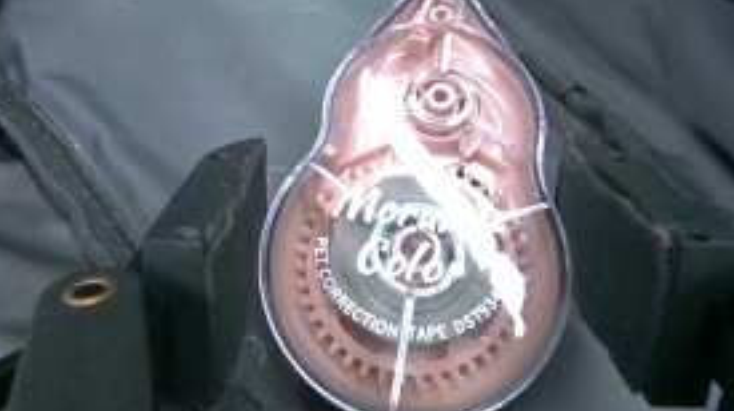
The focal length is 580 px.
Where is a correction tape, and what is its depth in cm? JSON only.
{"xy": [415, 278], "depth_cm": 7.5}
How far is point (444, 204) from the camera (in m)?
0.08
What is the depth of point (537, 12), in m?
0.14
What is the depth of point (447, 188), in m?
0.08
